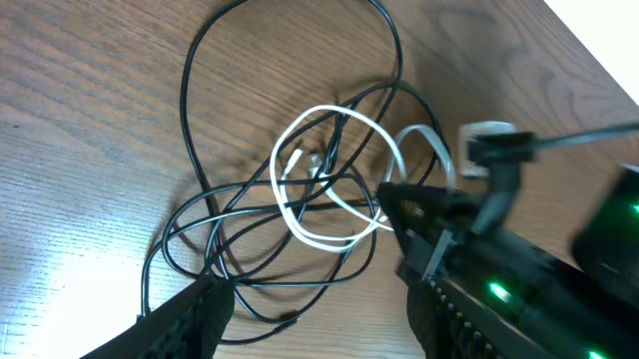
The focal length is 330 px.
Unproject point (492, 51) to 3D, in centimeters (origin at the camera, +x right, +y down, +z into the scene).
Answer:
(21.1, -15.9, 39.8)

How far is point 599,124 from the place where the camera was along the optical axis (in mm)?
548

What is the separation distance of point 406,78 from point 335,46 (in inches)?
3.62

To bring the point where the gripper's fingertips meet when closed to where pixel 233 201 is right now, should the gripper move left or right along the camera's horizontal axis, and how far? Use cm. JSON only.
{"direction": "left", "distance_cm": 7.9}

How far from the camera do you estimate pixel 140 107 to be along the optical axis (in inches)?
9.69

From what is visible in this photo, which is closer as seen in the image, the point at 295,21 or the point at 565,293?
the point at 565,293

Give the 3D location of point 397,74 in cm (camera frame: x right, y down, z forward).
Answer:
(8.0, -11.1, 34.2)

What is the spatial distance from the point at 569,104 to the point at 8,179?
0.67 m

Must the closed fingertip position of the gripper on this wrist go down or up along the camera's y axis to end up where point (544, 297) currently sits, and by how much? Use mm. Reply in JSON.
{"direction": "down", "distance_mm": 35}

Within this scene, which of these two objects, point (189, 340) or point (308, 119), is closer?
point (189, 340)

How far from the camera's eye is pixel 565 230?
0.57m

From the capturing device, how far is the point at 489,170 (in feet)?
0.72

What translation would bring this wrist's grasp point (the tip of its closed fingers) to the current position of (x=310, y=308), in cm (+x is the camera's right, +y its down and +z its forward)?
(-1.2, 11.0, 26.6)

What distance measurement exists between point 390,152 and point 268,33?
0.583 ft

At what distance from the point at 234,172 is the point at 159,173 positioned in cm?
6.0

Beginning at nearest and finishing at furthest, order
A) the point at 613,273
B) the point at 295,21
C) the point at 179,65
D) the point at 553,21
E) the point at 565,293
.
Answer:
the point at 613,273
the point at 565,293
the point at 179,65
the point at 295,21
the point at 553,21

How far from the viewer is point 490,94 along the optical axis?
0.41 m

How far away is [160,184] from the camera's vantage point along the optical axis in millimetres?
265

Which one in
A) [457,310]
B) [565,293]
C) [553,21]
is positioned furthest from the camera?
[553,21]

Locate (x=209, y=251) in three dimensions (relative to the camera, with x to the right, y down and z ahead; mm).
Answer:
(-103, 66, 295)

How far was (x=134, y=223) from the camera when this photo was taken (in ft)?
0.86

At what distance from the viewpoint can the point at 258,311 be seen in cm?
33.3

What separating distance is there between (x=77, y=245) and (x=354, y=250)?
260 millimetres

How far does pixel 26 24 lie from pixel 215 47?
0.12 m

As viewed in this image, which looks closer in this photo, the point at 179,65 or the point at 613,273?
the point at 613,273

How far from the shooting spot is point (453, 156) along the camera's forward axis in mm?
409

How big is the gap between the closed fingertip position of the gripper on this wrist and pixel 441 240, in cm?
15.0
